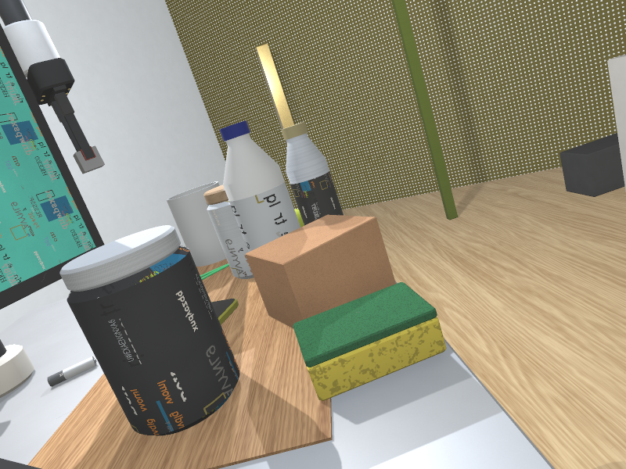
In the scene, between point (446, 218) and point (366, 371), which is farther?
point (446, 218)

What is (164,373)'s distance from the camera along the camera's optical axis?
28.1cm

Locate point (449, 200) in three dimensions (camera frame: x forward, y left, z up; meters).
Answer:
(2.571, -0.790, 0.197)

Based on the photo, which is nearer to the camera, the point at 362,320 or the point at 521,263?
the point at 362,320

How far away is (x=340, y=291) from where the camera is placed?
14.80 inches

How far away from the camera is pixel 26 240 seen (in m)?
0.353

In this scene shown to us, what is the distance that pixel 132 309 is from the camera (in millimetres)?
269

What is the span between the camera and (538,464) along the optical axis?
0.193 m

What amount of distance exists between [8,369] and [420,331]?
17.04 inches

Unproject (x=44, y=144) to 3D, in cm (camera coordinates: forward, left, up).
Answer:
(37.5, 22.7, 7.6)

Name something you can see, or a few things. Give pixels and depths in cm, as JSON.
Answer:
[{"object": "box", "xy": [321, 266], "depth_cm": 36.4}, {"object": "mug", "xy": [197, 225], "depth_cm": 67.7}, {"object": "jar", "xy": [152, 330], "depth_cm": 27.5}, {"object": "bottle", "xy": [309, 176], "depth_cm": 52.5}]

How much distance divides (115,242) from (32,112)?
5.93 inches

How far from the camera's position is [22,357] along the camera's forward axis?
481 mm

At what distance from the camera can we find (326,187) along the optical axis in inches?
21.05

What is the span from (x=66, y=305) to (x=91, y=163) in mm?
245

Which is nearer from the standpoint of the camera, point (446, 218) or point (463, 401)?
point (463, 401)

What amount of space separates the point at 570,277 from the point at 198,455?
1650 mm

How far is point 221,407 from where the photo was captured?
1.013 ft
